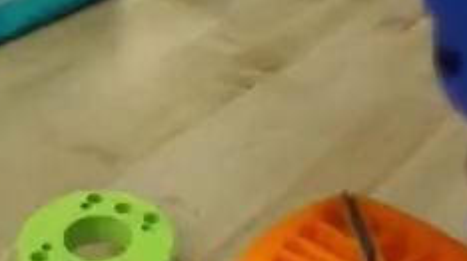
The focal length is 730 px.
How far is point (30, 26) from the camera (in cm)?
65.3
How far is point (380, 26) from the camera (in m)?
0.676
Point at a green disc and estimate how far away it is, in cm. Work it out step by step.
Location: (92, 252)
Edges: (14, 255), (174, 255)
Size in pixels = 174 - 14 = 160 px
True size: about 8.7 cm
Depth = focal length * true size / size in pixels = 730 * 8.7 / 160 = 39.7 cm
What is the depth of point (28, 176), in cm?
48.4
